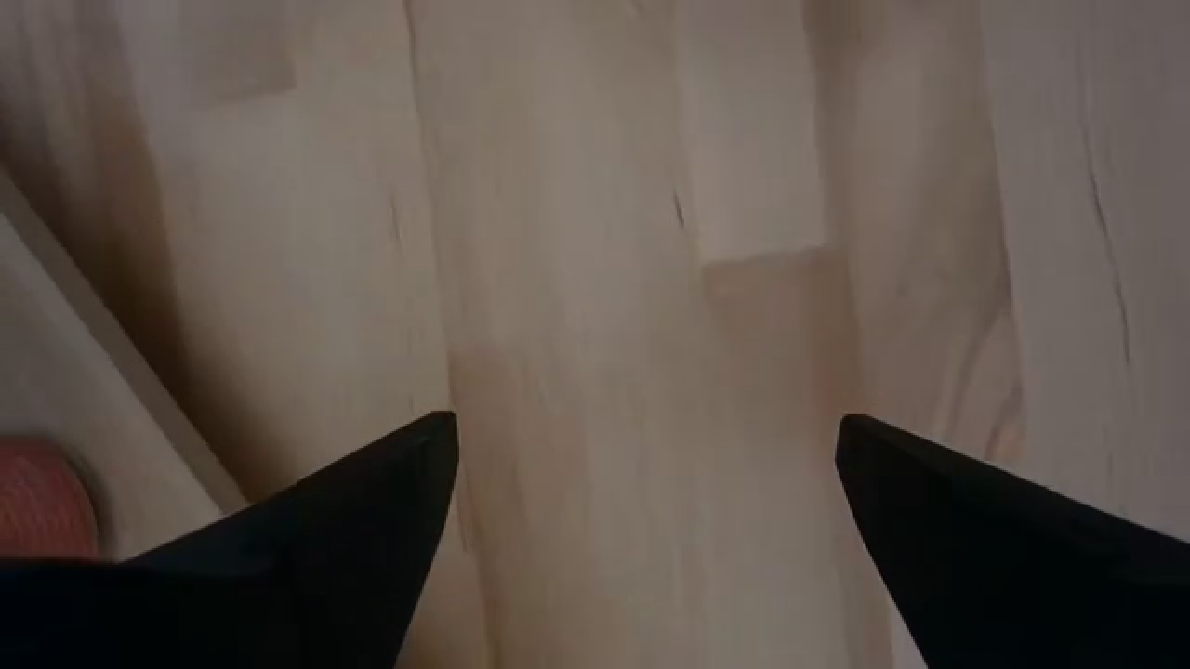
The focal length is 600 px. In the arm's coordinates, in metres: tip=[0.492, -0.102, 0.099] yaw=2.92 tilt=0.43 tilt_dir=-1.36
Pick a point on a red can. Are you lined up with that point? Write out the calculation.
Red can: pixel (34, 511)
Going straight down, the gripper lands at: (683, 406)
Gap right in the picture: about -0.182 m
Gap up in the picture: about -0.028 m
Picture right, in the arm's axes = (cos(yaw), sin(yaw)) = (cos(2.92), sin(2.92)) = (-0.976, 0.220)
Picture up, in the arm's axes = (-sin(yaw), cos(yaw)) = (-0.220, -0.976)
Move = gap right * picture right + gap up * picture up = -0.182 * (-0.976, 0.220) + (-0.028) * (-0.220, -0.976) = (0.184, -0.013) m
Goal = tip + move = (0.492, -0.102) + (0.184, -0.013) = (0.676, -0.115) m
Length of the move = sqrt(0.184^2 + (-0.013)^2) = 0.184 m
Lined up (within 0.02 m)? 0.184 >= 0.02, so no
